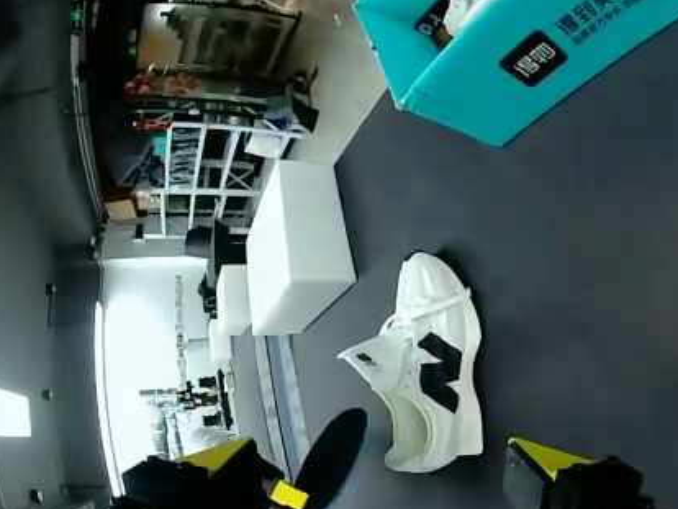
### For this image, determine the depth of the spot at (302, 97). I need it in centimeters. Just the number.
345.8

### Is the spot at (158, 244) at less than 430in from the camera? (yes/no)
yes

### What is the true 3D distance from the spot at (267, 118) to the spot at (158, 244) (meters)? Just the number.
2.680

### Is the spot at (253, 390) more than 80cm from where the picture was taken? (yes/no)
yes

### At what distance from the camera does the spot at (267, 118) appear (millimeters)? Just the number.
3315

